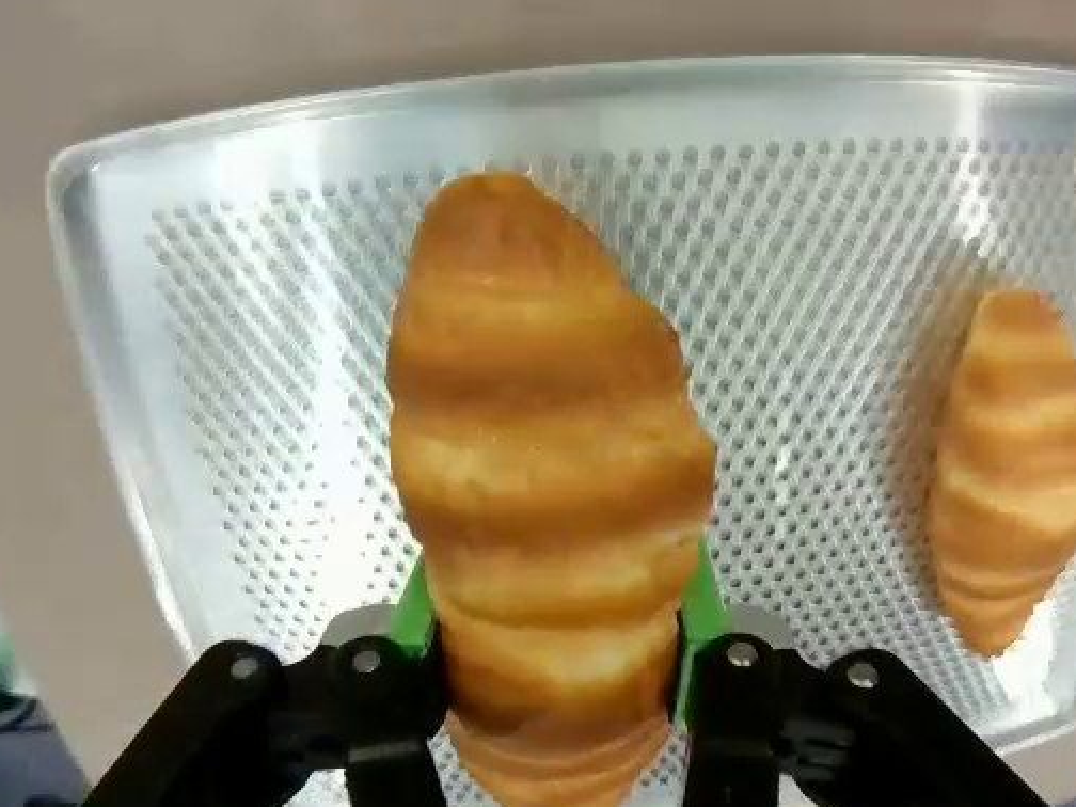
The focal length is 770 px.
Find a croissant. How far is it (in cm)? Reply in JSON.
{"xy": [549, 442], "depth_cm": 10.0}
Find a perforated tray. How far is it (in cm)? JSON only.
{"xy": [814, 212], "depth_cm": 22.4}
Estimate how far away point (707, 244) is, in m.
0.224
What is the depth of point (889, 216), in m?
0.224
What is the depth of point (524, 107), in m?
0.209
